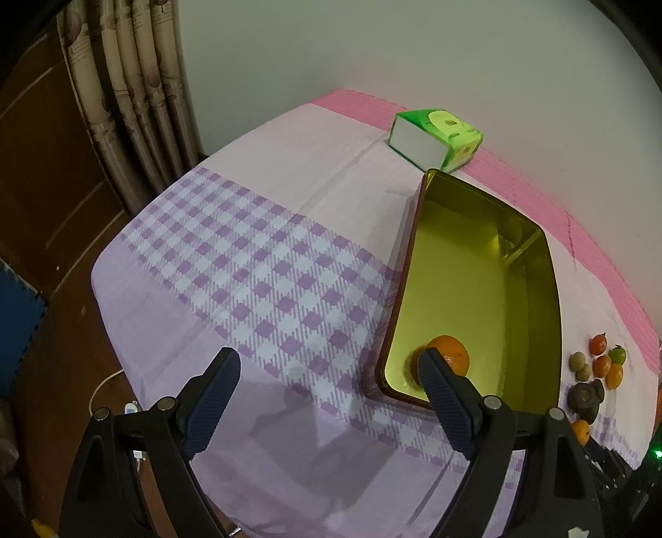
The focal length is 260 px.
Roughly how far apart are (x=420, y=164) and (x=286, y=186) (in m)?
0.191

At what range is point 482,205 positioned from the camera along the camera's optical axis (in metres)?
0.256

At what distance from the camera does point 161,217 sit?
0.238 m

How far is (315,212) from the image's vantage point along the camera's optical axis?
25.6cm

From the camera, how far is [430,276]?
0.769 ft

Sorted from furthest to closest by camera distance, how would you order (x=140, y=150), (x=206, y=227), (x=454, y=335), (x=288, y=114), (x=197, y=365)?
(x=140, y=150) → (x=288, y=114) → (x=206, y=227) → (x=454, y=335) → (x=197, y=365)

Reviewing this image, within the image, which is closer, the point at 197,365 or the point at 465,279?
the point at 197,365

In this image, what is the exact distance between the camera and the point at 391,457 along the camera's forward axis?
0.157 m

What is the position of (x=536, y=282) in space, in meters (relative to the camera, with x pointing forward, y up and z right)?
(0.228, -0.002, 0.244)

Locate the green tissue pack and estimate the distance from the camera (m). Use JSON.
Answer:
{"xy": [435, 139], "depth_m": 0.275}

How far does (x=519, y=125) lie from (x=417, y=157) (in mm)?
268

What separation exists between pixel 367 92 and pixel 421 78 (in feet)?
0.432

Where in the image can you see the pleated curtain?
(133, 83)

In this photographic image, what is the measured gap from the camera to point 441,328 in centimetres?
21.0

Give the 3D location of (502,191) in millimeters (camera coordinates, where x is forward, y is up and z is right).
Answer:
(337, 150, 290)

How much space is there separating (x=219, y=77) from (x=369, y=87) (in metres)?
0.525

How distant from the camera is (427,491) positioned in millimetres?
142

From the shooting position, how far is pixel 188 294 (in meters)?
0.201

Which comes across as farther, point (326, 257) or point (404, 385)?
point (326, 257)
